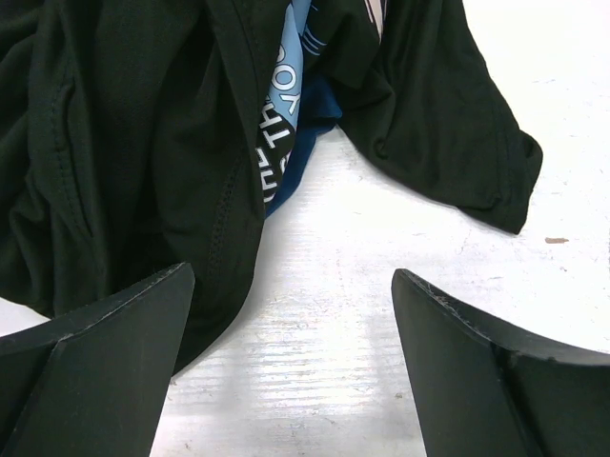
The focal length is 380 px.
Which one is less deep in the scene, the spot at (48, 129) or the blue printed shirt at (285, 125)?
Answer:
The spot at (48, 129) is closer.
